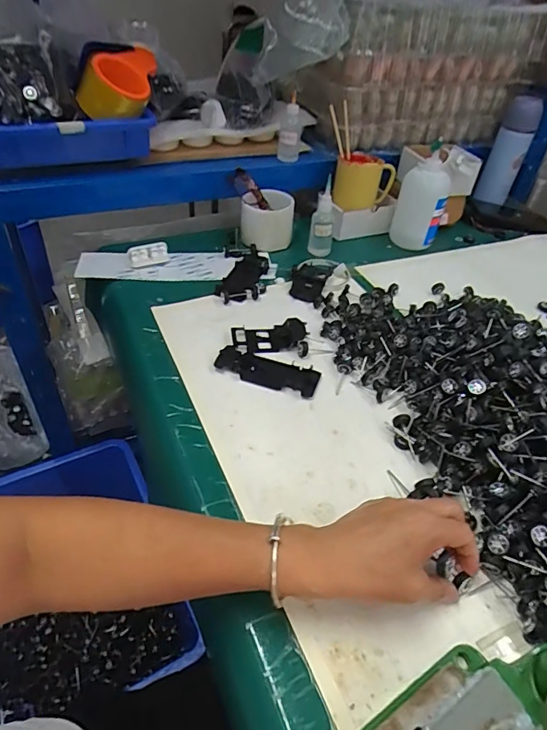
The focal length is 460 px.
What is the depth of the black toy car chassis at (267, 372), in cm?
55.7
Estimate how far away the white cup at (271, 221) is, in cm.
76.9
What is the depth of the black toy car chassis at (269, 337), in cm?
60.1
